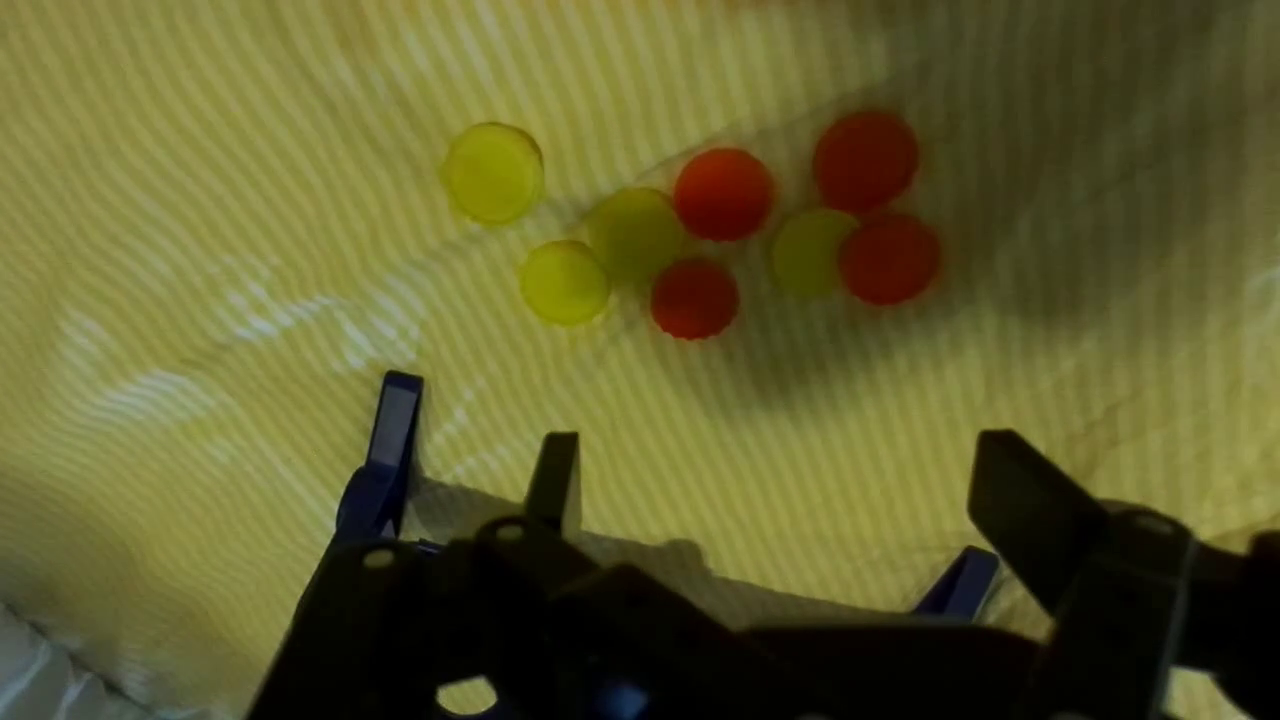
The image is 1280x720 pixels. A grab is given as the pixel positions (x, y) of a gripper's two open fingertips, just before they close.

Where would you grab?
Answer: [[330, 477], [422, 499]]

